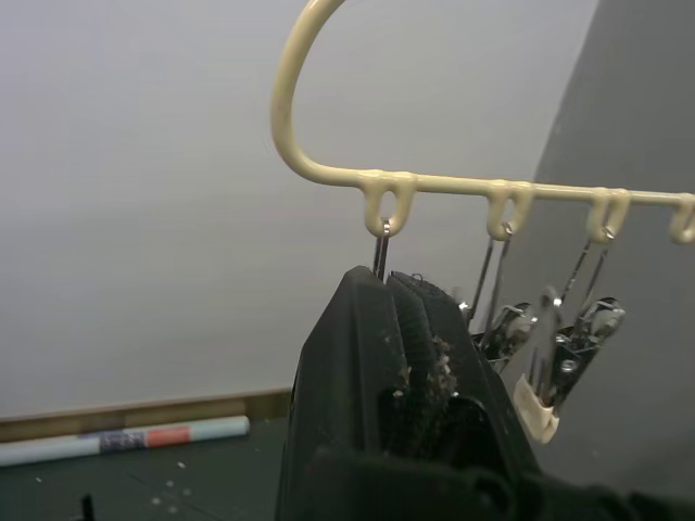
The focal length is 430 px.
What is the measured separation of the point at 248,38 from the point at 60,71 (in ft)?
0.747

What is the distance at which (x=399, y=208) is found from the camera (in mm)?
133

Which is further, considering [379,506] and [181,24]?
[181,24]

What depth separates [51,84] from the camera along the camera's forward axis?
1.672ft

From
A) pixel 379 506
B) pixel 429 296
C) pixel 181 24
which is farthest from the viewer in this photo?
pixel 181 24

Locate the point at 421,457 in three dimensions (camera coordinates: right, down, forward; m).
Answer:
(0.011, 0.029, 0.063)

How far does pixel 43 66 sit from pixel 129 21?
0.376 ft

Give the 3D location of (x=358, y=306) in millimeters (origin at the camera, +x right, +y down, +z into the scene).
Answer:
(2, 8, 74)

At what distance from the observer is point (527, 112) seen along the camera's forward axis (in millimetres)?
719

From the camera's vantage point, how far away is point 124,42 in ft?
1.669

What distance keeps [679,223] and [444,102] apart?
53.5 cm

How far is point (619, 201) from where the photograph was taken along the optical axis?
0.178m

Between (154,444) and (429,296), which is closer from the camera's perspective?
(429,296)

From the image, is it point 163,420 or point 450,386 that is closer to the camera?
point 450,386

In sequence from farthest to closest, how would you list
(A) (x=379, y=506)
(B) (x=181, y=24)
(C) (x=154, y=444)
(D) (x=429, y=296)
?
(C) (x=154, y=444)
(B) (x=181, y=24)
(D) (x=429, y=296)
(A) (x=379, y=506)

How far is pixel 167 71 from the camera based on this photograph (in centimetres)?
53.8

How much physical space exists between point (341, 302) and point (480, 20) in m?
0.674

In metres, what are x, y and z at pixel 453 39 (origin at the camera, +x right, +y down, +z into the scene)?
(0.157, -0.326, 0.616)

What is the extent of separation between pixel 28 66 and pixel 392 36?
0.454 metres

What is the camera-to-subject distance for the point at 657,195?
0.582 ft

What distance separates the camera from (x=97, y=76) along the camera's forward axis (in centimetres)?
51.9

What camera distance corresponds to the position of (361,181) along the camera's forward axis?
0.128 meters

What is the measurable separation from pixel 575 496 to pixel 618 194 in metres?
0.163
